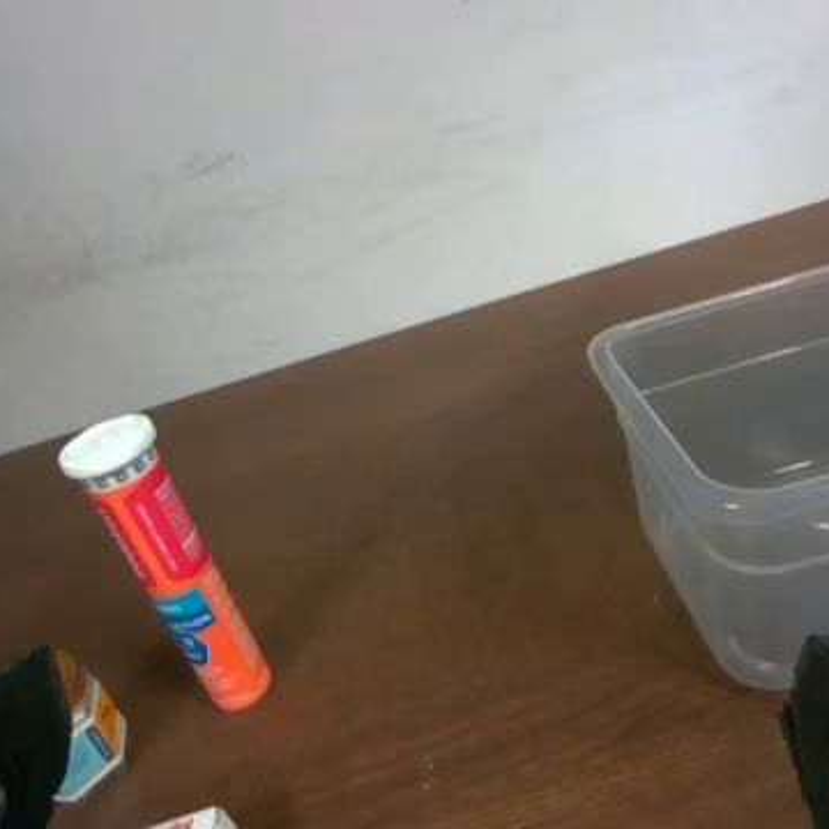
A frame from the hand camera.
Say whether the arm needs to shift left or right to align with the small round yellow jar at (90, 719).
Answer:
left
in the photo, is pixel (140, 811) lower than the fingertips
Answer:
Yes.
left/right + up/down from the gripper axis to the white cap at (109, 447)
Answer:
You'd move 11.4 centimetres to the left and 5.2 centimetres down.
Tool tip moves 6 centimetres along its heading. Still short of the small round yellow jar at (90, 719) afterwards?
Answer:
Yes.
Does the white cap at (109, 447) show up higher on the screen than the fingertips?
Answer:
Yes.
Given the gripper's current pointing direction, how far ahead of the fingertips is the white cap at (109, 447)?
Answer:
The white cap at (109, 447): 15.9 centimetres.
